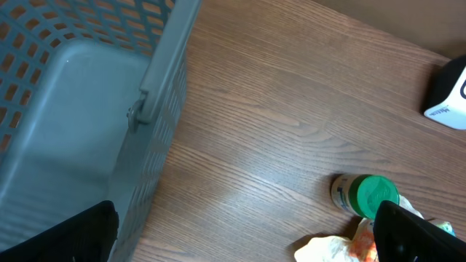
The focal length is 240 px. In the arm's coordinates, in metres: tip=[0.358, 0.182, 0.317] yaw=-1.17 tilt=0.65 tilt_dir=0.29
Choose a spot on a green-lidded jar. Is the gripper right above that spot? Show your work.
Green-lidded jar: pixel (360, 191)
Spot straight below the gripper: (217, 185)
Gap right in the image ≈ 0.206 m
Gap up in the image ≈ -0.005 m
Image right, in the arm's axes = (cos(yaw), sin(yaw)) = (cos(-1.17), sin(-1.17)) = (0.390, -0.921)
Image up, in the arm's axes = (-sin(yaw), cos(yaw)) = (0.921, 0.390)
Move = gap right × image right + gap up × image up = 0.206 × (0.390, -0.921) + (-0.005) × (0.921, 0.390) = (0.076, -0.192) m
New position = tip + move = (0.358, 0.182) + (0.076, -0.192) = (0.434, -0.010) m
Length of the move = √(0.076² + (-0.192)²) = 0.206 m
Lined up (within 0.02 m)? 0.206 ≥ 0.02, so no
